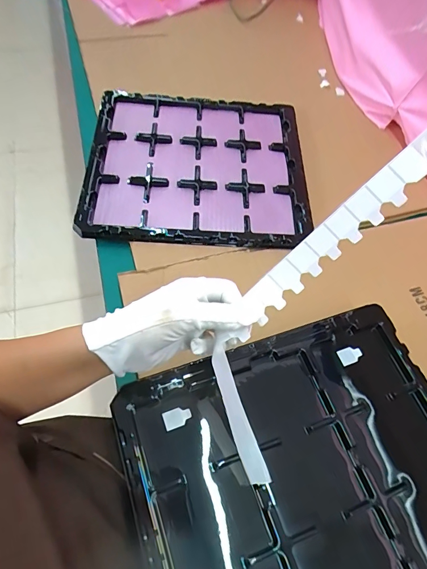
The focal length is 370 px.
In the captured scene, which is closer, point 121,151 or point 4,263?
point 121,151

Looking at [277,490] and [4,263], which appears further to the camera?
[4,263]

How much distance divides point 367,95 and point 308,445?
683 mm

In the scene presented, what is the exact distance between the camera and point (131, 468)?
1.178 ft

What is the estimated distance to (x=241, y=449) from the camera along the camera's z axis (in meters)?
0.342

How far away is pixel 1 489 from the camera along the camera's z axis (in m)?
0.270

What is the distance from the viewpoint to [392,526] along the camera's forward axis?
358 millimetres

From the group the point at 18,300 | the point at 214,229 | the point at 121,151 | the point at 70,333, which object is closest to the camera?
the point at 70,333

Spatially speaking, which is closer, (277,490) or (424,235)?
(277,490)

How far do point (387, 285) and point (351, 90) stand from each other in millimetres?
414

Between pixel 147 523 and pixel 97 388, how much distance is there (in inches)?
11.91

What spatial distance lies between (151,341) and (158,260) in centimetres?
28.5

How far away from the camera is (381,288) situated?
0.747 meters

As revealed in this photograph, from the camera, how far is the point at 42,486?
308mm

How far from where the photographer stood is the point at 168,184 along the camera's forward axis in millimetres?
635

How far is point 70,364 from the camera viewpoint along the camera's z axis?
325 millimetres

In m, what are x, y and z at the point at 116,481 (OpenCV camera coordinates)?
(-0.119, 0.243, 0.456)

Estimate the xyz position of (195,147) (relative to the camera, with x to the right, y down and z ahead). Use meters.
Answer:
(-0.033, -0.253, 0.681)

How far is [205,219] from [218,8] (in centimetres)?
64.9

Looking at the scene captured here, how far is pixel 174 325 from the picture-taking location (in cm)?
29.9

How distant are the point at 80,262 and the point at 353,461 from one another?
1.237 meters

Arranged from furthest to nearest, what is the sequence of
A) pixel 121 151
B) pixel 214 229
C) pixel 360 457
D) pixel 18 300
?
pixel 18 300
pixel 121 151
pixel 214 229
pixel 360 457

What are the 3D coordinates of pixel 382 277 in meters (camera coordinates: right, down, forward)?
(0.339, -0.013, 0.739)
